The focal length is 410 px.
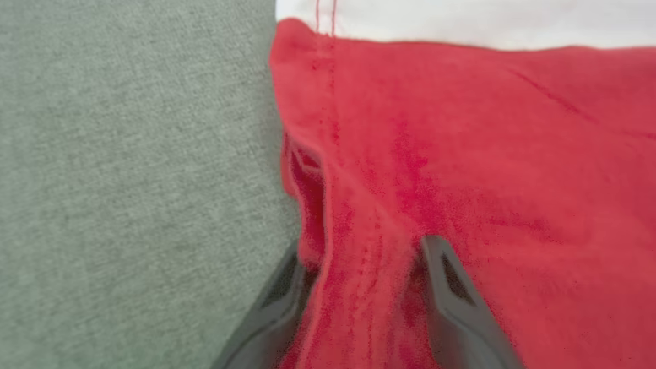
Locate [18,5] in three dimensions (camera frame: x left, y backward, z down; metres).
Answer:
(0.115, -0.165, -0.066)

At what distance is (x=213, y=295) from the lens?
0.099 m

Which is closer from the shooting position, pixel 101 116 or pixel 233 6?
pixel 101 116

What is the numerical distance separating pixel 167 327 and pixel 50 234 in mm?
41

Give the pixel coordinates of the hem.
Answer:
(336, 320)

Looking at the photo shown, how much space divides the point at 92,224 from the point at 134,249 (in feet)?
0.046

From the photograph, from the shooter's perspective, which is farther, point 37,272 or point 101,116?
point 101,116

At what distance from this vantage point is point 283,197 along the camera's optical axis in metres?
0.115

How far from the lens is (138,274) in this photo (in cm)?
10.1

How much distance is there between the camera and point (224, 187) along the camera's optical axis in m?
0.117

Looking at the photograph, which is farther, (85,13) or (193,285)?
(85,13)

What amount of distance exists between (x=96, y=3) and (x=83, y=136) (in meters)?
0.069

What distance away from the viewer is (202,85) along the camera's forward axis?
0.460ft

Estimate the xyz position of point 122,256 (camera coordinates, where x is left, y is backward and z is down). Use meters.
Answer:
(0.051, -0.104, 0.018)

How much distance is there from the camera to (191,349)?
91mm

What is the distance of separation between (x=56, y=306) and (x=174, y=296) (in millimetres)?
26

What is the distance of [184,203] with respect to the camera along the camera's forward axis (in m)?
0.113

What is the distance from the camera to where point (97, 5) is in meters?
0.166
